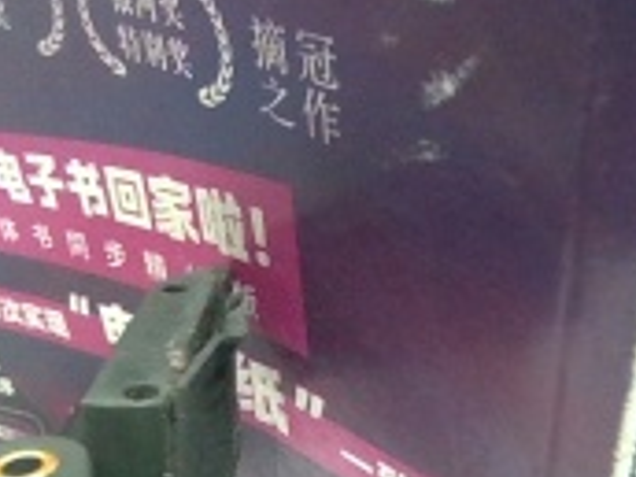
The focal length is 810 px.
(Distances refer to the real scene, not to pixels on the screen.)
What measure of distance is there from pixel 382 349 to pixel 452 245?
1.7 cm

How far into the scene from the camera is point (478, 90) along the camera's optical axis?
0.09m

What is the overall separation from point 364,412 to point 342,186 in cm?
3.0

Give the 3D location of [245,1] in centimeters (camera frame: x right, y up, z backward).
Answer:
(-0.9, 2.8, -9.8)

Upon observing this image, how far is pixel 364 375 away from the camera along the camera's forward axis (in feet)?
0.32

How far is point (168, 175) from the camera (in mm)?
95

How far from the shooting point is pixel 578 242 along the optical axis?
0.286 feet

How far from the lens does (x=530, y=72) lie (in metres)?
0.09

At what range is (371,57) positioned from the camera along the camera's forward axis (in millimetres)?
98

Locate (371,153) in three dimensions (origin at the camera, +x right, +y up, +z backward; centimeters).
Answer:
(0.7, 1.1, -10.4)

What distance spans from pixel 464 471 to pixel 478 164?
0.120 feet

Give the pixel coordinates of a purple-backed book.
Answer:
(316, 212)

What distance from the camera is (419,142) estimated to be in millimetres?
99

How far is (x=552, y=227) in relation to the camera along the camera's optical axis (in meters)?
0.09
